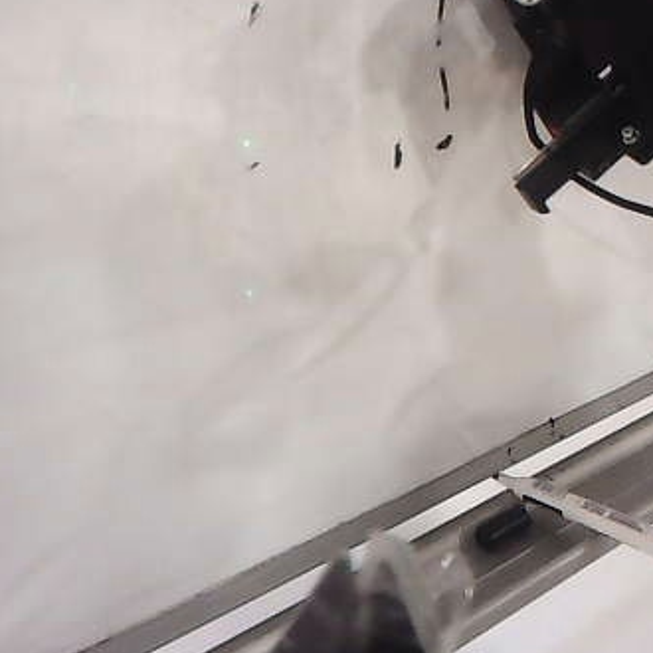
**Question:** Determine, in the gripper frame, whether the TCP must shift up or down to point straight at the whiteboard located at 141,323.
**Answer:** down

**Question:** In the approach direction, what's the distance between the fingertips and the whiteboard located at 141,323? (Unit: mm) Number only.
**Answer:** 246

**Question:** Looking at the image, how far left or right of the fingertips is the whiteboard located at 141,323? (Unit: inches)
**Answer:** 4.7 left

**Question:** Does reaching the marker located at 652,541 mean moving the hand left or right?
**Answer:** right

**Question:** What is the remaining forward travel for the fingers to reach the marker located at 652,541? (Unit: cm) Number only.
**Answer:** 27.8

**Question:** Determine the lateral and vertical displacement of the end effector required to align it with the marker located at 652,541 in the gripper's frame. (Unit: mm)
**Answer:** 119 right, 302 down

